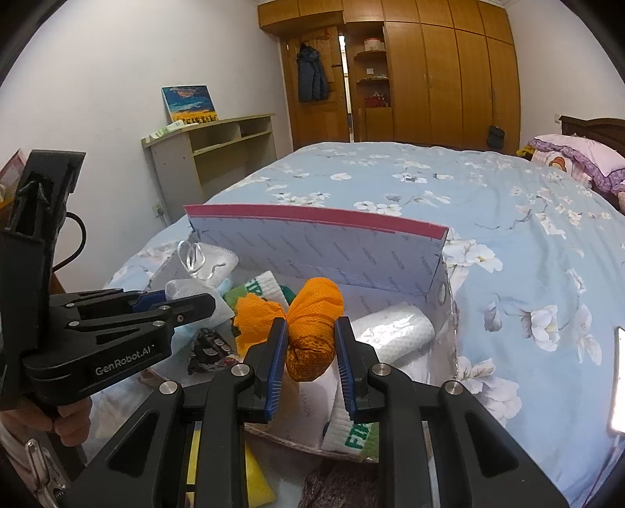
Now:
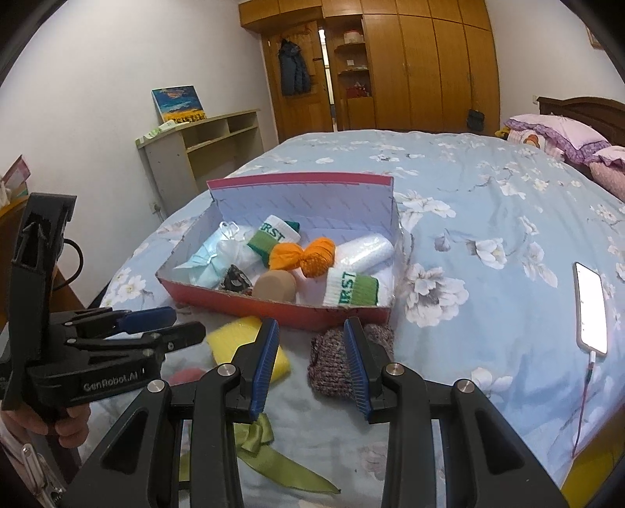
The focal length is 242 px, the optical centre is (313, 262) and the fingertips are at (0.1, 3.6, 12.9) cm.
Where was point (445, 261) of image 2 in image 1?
[496, 347]
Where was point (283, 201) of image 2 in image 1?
[282, 242]
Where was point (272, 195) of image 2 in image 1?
[266, 233]
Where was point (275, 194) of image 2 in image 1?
[271, 232]
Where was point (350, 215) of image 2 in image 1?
[376, 271]
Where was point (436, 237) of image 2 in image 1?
[486, 309]
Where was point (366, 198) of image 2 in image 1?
[400, 251]
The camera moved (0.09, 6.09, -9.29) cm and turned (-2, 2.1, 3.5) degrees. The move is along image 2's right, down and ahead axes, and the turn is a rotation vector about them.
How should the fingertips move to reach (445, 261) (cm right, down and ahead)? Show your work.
Match in image 1: (496, 347)
Lens distortion: too large to triangulate
Depth by eye ≈ 25.6 cm
Right of the camera ≈ 15.8 cm
Down from the camera ≈ -0.2 cm
Offset = (right, down, depth) - fingertips = (15.8, -0.2, 25.6) - (0.1, 3.6, 12.9) = (15.7, -3.8, 12.7) cm
Between the fingers? no
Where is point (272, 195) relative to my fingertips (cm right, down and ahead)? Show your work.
Match in image 1: (266, 233)
Lens distortion: too large to triangulate
Depth by eye ≈ 32.8 cm
Right of the camera ≈ -5.8 cm
Down from the camera ≈ -9.5 cm
Offset = (right, down, depth) - fingertips = (-5.8, -9.5, 32.8) - (0.1, 3.6, 12.9) = (-5.9, -13.1, 19.9) cm
Between the fingers? no
